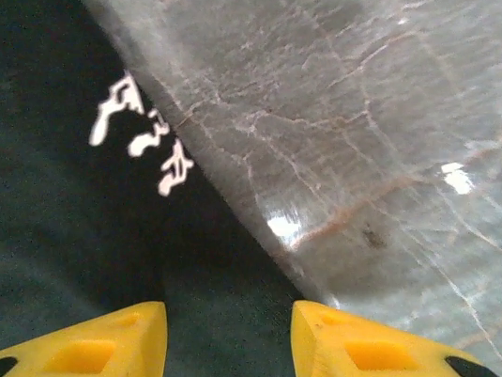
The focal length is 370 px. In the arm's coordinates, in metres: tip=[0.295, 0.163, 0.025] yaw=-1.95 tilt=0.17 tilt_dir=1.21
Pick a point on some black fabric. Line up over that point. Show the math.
Black fabric: pixel (51, 230)
Spot straight below the gripper: (232, 300)
Offset right in the image ≈ -0.047 m
Offset up in the image ≈ 0.019 m
Image right, in the arm's axes = (cos(yaw), sin(yaw)) = (cos(-1.95), sin(-1.95)) = (-0.370, -0.929)
Image up, in the arm's axes = (-sin(yaw), cos(yaw)) = (0.929, -0.370)
Move = offset right · image right + offset up · image up = -0.047 · (-0.370, -0.929) + 0.019 · (0.929, -0.370) = (0.035, 0.037) m
New position = tip + move = (0.295, 0.163) + (0.035, 0.037) = (0.330, 0.200) m
Distance to move = √(0.035² + 0.037²) = 0.051 m
Lined up before the move (within 0.02 m)? 0.051 ≥ 0.02, so no
